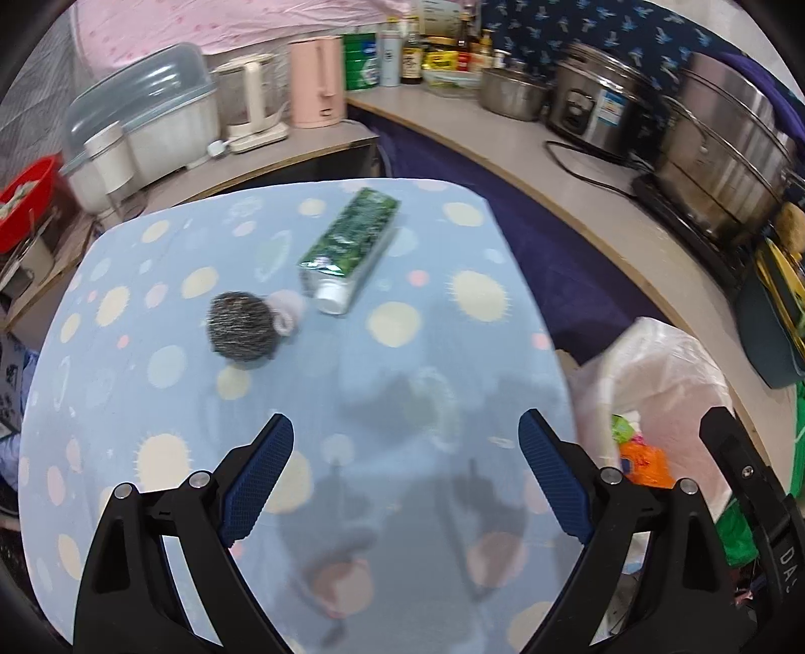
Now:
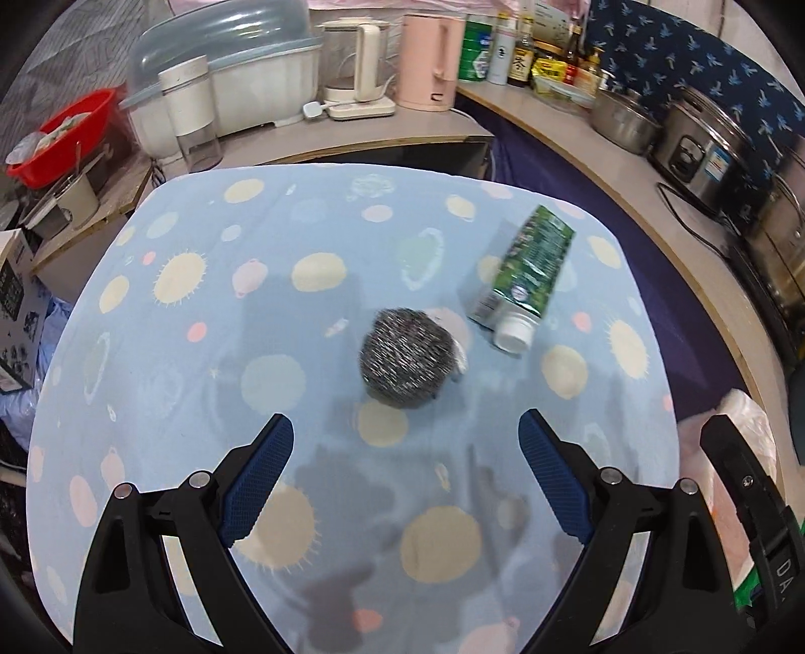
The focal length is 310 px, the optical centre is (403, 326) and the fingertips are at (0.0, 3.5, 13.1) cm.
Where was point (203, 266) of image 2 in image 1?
[127, 294]
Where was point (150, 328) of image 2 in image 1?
[94, 346]
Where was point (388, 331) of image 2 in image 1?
[214, 309]
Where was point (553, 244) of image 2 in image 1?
[367, 216]
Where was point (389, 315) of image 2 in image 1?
[217, 298]
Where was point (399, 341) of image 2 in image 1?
[220, 314]
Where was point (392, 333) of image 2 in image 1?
[218, 309]
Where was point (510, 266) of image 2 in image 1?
[321, 243]
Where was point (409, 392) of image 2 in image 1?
[232, 349]
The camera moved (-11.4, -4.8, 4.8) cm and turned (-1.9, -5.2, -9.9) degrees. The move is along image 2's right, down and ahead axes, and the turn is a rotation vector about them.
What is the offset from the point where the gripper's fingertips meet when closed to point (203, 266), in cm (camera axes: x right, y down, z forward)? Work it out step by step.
In image 1: (127, 294)
Lens distortion: too large to triangulate
Depth ≈ 24.9 cm
Right of the camera ≈ -19.3 cm
Down from the camera ≈ -5.7 cm
Offset = (right, down, depth) − fingertips = (-19.3, -5.7, 24.9) − (0.0, 3.5, 13.1) = (-19.3, -9.2, 11.8) cm
Between the fingers? no
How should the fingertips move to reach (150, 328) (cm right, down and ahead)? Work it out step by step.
In image 1: (94, 346)
Lens distortion: too large to triangulate
Depth ≈ 20.9 cm
Right of the camera ≈ -22.7 cm
Down from the camera ≈ 0.2 cm
Offset = (right, down, depth) − fingertips = (-22.7, 0.2, 20.9) − (0.0, 3.5, 13.1) = (-22.7, -3.3, 7.8) cm
Between the fingers? no
